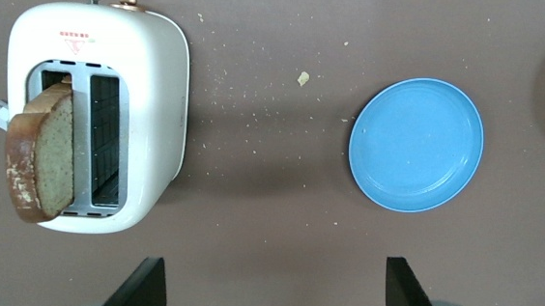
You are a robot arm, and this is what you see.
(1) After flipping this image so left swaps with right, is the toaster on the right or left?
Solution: right
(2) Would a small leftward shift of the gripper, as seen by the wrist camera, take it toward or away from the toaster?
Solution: toward
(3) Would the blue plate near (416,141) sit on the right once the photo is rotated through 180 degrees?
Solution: no
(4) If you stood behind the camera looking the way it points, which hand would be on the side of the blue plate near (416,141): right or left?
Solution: right
